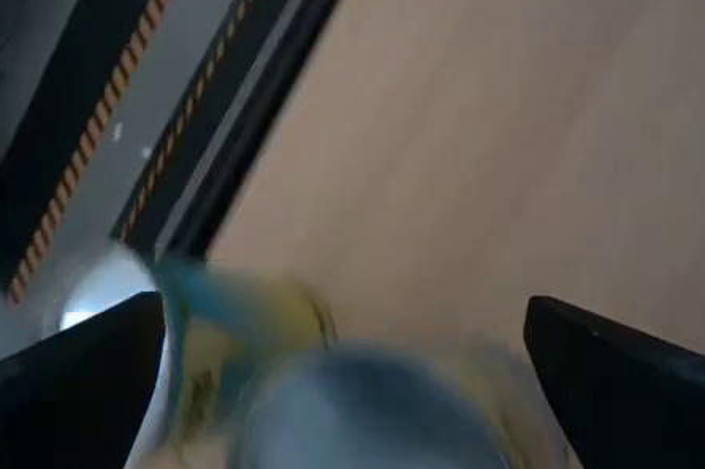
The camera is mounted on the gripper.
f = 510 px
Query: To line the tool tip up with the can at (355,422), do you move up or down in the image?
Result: down
